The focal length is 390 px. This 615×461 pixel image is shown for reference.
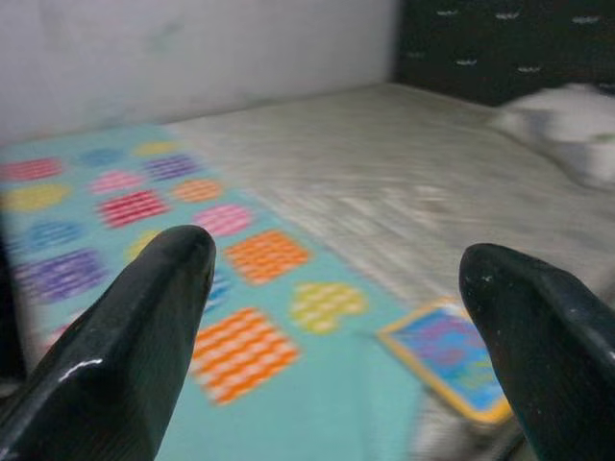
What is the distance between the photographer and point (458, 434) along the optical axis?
1.541 feet

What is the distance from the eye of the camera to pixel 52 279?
686 millimetres

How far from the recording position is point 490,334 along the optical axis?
0.290 feet

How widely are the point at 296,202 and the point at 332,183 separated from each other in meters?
0.133

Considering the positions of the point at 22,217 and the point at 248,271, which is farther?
the point at 22,217

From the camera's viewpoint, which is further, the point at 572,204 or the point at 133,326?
the point at 572,204

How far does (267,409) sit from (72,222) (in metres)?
0.625

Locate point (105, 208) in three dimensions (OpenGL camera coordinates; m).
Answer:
(-0.467, 0.049, -0.891)

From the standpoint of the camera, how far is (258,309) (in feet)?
2.106

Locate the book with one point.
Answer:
(451,354)

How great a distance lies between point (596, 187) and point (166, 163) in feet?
3.748

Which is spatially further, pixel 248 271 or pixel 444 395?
pixel 248 271

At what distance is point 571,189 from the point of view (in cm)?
100.9

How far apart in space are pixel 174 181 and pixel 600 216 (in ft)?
3.358

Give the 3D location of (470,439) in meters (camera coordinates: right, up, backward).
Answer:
(0.191, -0.251, -0.472)

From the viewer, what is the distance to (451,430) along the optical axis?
0.471 metres

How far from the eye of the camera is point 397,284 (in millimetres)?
694

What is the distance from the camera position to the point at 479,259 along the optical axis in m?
0.092
